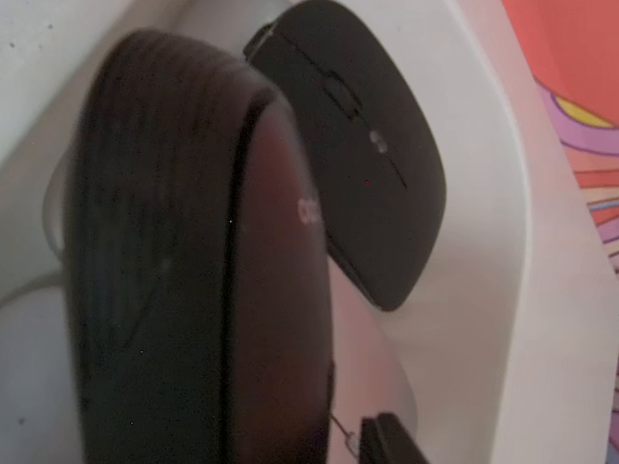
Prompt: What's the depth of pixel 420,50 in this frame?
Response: About 16.7 centimetres.

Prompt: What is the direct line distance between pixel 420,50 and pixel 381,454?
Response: About 13.0 centimetres.

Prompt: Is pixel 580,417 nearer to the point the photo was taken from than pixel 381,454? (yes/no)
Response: No.

